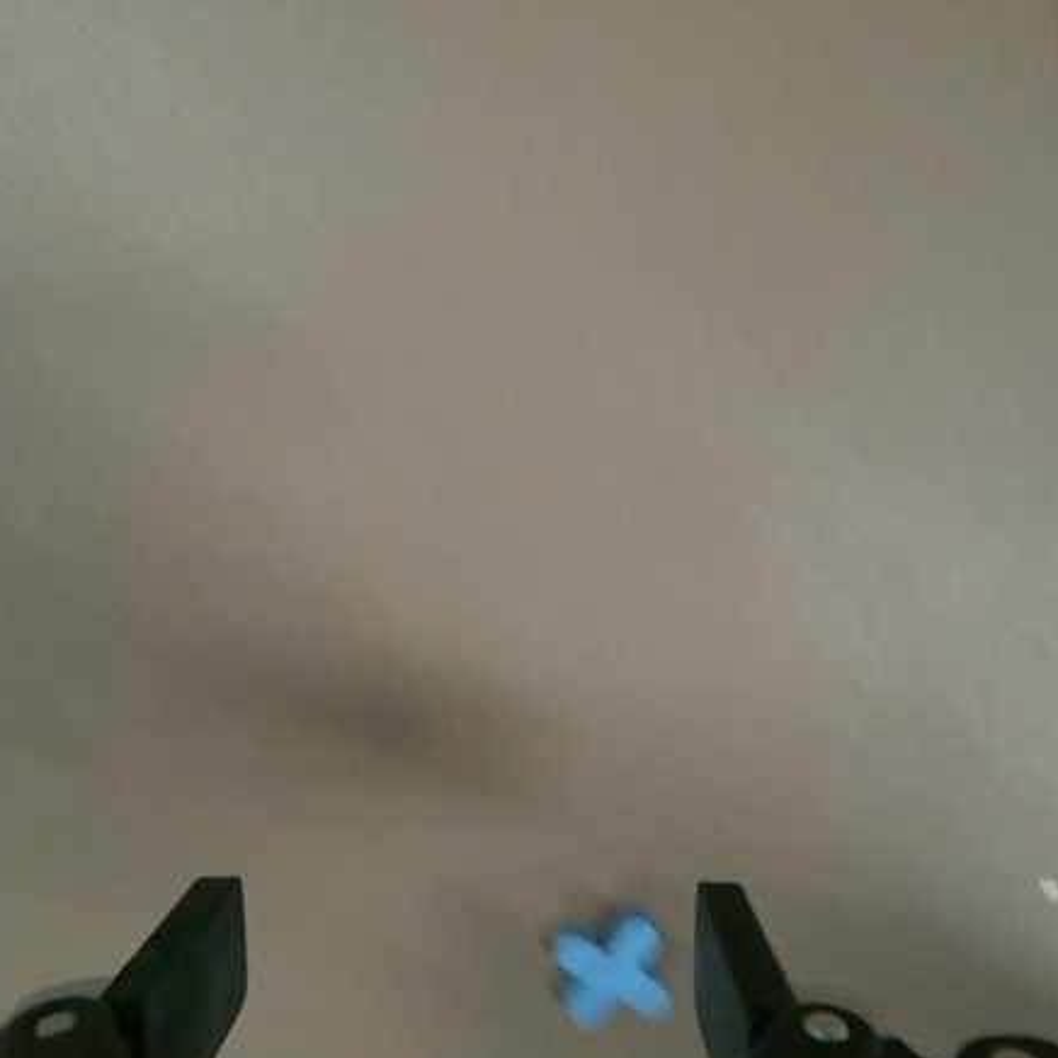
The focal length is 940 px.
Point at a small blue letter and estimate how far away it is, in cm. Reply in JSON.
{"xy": [615, 967], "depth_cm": 22.0}
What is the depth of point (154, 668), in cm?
21.2
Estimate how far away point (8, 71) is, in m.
0.193
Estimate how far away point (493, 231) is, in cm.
20.3
